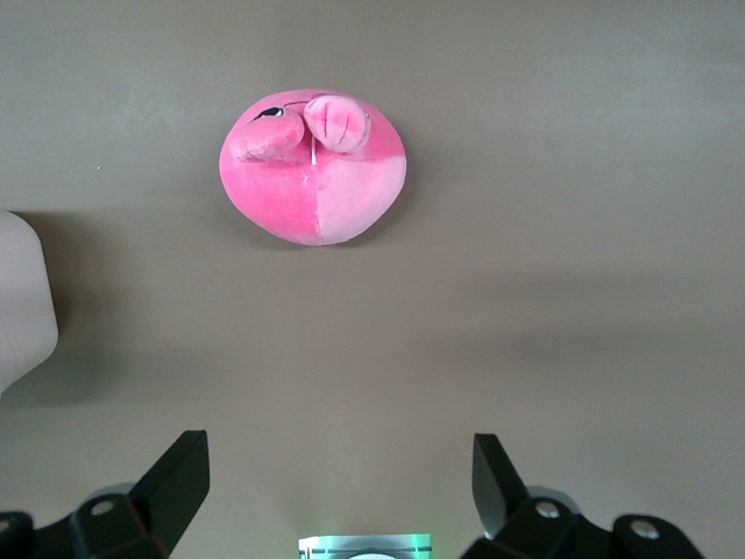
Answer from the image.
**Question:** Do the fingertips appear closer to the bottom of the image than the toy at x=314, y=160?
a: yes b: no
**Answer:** a

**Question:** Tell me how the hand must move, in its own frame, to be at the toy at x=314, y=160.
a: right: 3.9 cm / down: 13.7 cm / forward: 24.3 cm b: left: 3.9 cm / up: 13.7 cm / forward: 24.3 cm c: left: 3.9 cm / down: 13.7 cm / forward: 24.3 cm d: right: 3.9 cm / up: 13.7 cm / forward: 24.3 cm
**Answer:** b

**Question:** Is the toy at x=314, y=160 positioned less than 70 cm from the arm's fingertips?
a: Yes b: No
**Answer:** a

